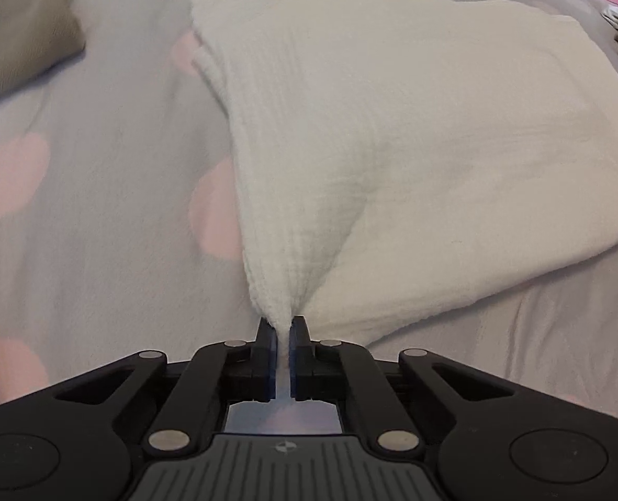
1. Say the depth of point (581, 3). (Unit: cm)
49.3 cm.
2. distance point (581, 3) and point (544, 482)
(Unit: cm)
83.1 cm.
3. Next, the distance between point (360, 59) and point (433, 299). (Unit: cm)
16.7 cm.
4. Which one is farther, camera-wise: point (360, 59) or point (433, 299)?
Point (360, 59).
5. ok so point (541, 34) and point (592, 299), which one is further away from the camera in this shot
Point (541, 34).
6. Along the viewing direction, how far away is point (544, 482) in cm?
4.7 cm.
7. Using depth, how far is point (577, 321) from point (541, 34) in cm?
29.8 cm.
